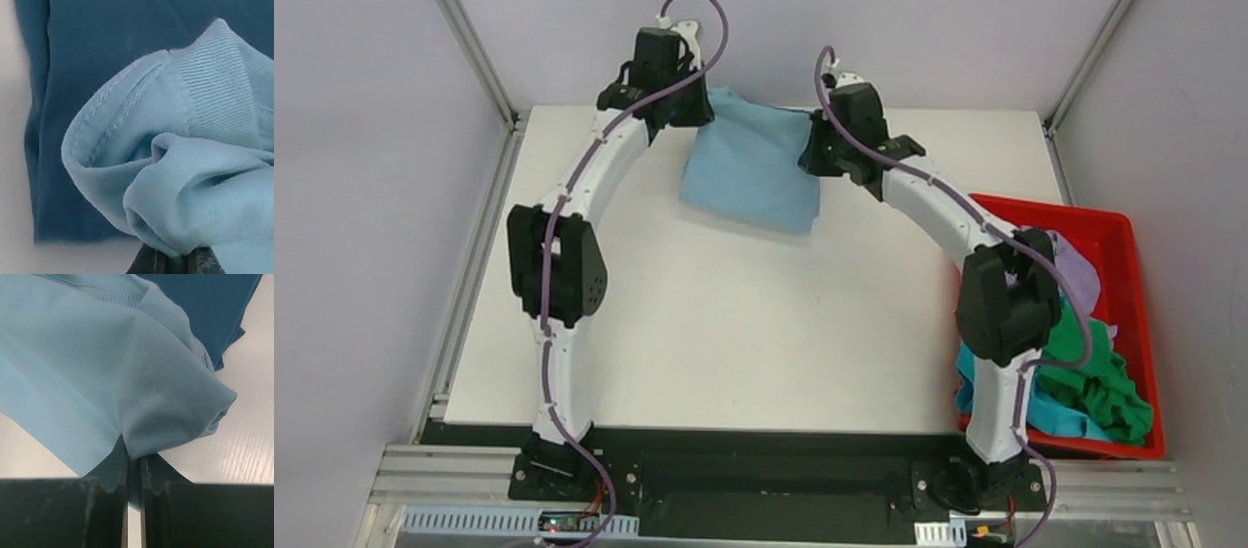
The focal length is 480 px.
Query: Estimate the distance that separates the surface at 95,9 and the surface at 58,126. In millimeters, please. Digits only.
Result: 80
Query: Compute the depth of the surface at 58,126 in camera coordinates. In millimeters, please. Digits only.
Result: 314
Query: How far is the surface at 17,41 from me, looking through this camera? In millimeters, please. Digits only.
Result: 333
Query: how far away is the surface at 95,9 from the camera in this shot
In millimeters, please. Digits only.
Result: 326
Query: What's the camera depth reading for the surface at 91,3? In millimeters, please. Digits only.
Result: 326
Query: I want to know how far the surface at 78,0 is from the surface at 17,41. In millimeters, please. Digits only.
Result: 49
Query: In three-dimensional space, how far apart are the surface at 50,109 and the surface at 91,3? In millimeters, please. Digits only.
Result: 74
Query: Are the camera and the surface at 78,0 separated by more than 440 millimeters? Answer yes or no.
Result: No
